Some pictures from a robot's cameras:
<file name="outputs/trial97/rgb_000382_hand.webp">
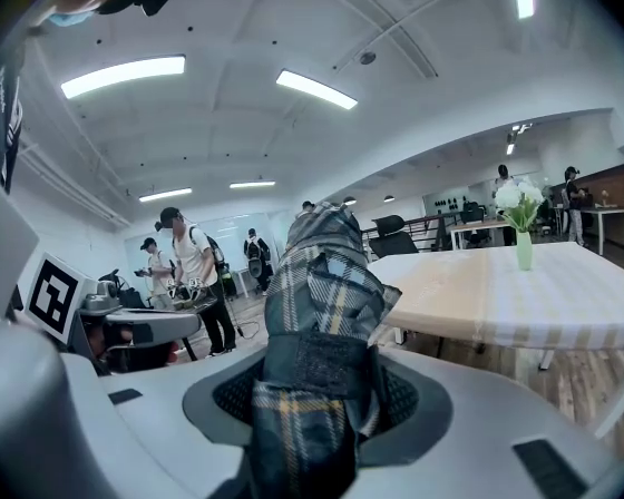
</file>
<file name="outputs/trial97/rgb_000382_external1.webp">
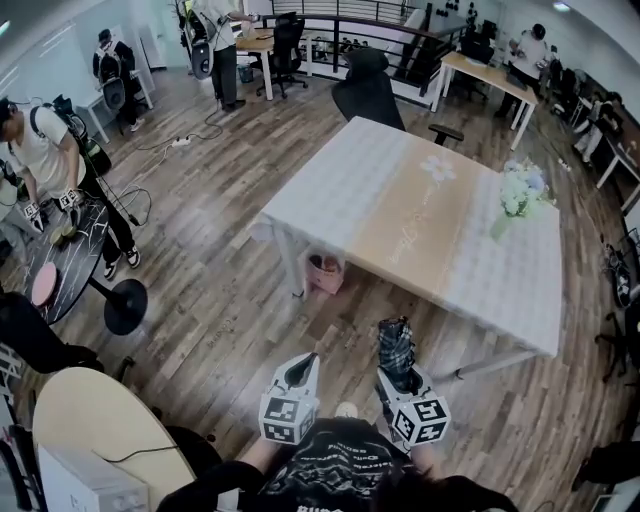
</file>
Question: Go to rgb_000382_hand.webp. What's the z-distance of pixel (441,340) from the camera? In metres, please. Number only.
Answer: 0.98

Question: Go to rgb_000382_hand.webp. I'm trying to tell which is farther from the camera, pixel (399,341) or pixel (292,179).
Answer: pixel (292,179)

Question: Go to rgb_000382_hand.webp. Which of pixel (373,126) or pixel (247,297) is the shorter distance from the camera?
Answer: pixel (373,126)

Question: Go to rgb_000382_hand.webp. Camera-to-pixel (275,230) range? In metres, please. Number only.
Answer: 6.23

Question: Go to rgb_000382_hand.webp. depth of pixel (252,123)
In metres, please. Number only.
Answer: 3.33

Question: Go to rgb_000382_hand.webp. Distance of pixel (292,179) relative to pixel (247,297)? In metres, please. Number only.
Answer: 4.48

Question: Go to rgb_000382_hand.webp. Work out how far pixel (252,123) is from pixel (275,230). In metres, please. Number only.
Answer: 3.64

